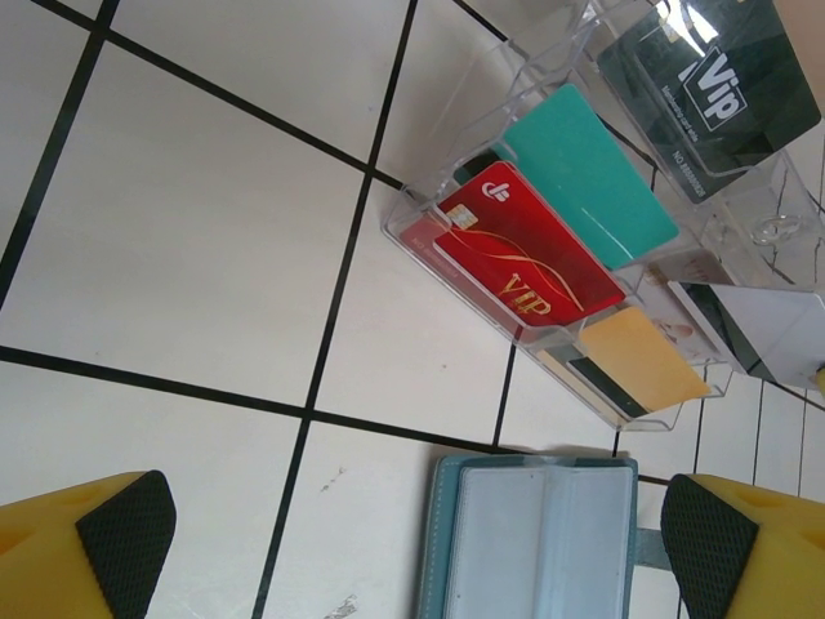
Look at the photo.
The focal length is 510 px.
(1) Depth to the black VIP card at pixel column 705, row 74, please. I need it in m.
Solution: It's about 0.188 metres away.
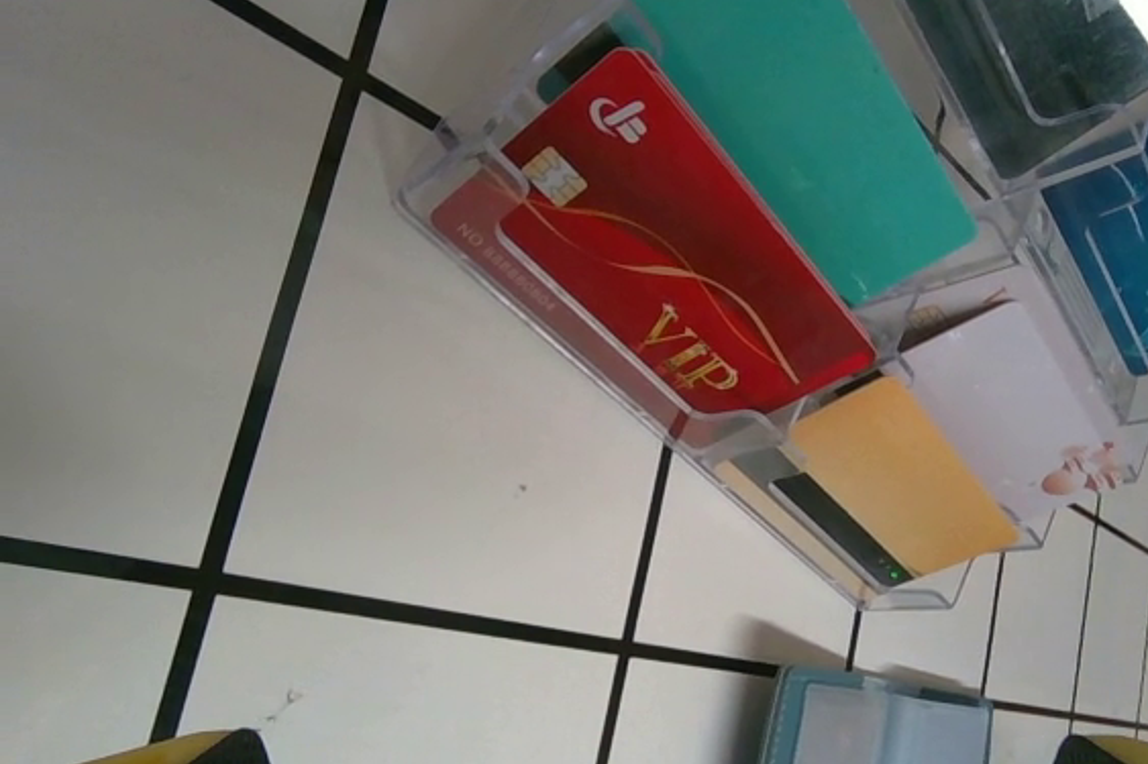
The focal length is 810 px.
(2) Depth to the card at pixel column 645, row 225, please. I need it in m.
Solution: It's about 0.161 metres away.
